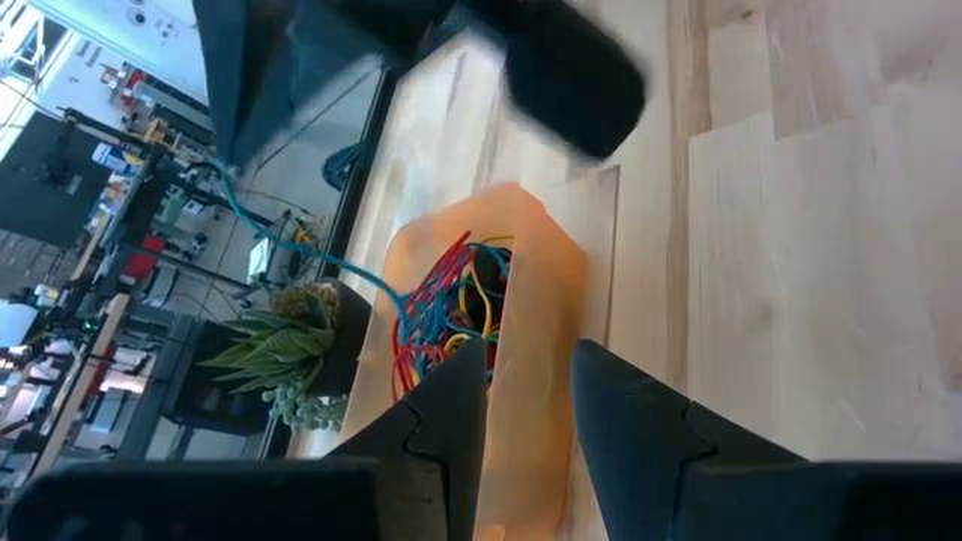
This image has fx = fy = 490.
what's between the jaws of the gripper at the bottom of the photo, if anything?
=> nothing gripped, they're open around the container's side
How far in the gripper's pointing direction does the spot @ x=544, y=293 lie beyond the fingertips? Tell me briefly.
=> Roughly 0.141m.
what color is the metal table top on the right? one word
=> wooden
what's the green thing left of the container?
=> a potted succulent
